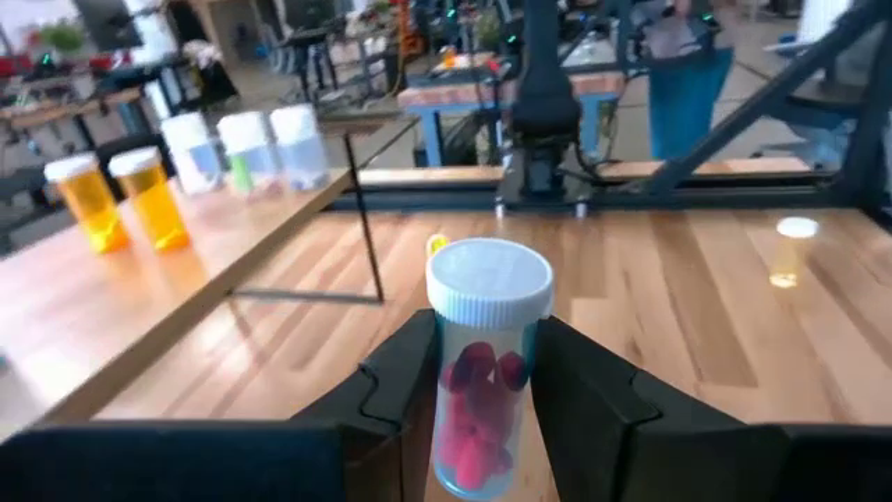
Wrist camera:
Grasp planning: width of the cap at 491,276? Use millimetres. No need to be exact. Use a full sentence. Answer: The width of the cap at 491,276 is 27 millimeters.
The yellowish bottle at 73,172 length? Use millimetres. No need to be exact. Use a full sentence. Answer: At full length, the yellowish bottle at 73,172 measures close to 65 millimeters.
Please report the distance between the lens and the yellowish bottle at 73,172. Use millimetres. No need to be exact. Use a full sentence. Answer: The photo places the yellowish bottle at 73,172 at a depth of 287 millimeters.
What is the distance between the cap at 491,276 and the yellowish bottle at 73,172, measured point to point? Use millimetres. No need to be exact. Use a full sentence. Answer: From the cap at 491,276 to the yellowish bottle at 73,172 it is 319 millimeters.
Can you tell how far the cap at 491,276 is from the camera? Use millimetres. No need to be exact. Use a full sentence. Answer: Relative to the camera, the cap at 491,276 sits at a depth of 98 millimeters.
